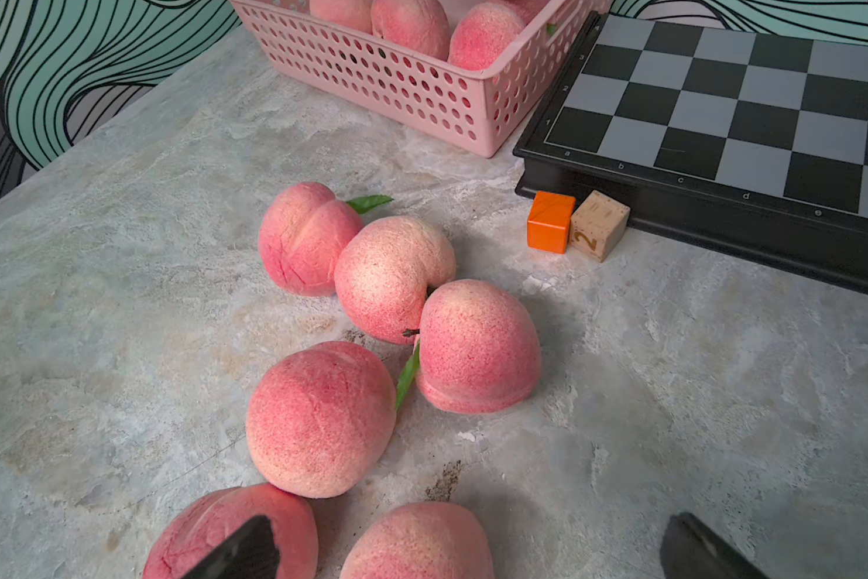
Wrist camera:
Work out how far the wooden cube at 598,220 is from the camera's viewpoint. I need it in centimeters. 27.2
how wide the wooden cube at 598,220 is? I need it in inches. 1.4
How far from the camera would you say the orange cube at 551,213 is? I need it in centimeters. 28.1
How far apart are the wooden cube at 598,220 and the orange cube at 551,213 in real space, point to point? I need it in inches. 1.3
